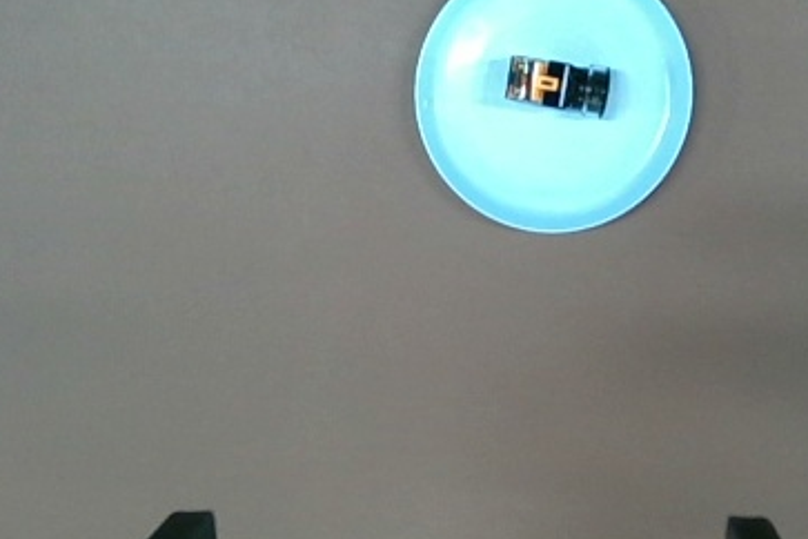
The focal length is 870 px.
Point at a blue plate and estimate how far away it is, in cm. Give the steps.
Location: (542, 170)
Opposite edges: (417, 93), (691, 93)
Apparent size = 691 - 417 = 274 px
True size ≈ 18.4 cm
Depth = focal length × true size / apparent size = 870 × 18.4 / 274 = 58.4 cm
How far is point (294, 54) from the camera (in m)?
0.60
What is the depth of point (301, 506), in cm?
65.0
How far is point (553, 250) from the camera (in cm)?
61.3
